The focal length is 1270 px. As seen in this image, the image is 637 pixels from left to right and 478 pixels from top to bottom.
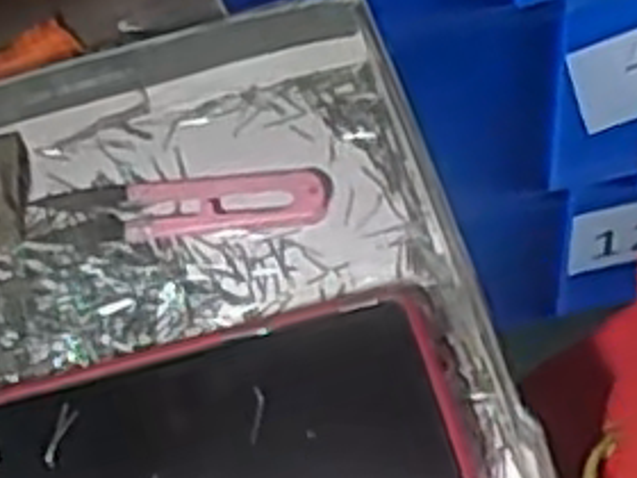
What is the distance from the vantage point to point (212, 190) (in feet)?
1.455

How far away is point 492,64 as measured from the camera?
0.805 metres

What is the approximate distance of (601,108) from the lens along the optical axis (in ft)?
2.866

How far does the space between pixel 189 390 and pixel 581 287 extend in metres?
0.784

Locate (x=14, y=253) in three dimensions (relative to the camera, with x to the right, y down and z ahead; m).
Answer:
(-0.105, 0.005, 0.440)

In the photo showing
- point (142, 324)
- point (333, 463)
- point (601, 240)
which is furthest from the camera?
point (601, 240)

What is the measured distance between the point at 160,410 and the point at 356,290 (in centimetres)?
7.9

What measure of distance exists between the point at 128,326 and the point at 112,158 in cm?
7.1

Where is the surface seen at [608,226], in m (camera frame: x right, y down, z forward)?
(0.241, -0.010, 1.049)

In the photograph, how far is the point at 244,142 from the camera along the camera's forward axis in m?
0.458

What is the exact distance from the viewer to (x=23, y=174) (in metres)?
0.462

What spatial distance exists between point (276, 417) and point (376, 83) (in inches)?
5.67

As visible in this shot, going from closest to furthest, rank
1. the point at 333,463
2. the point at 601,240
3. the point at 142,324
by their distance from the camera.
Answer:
1. the point at 333,463
2. the point at 142,324
3. the point at 601,240

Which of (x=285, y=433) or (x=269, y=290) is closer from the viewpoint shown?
(x=285, y=433)

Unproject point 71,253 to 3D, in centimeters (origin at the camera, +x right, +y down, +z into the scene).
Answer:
(-8.5, 0.5, 43.7)

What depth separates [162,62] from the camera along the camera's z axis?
45.3 cm

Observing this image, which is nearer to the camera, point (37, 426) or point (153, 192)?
point (37, 426)

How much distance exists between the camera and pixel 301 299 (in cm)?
42.1

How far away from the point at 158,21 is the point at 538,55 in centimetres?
38.0

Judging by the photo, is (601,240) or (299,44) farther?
(601,240)

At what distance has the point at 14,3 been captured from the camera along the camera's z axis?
502 millimetres

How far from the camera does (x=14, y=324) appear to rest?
425 millimetres

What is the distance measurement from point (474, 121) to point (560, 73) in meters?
0.065
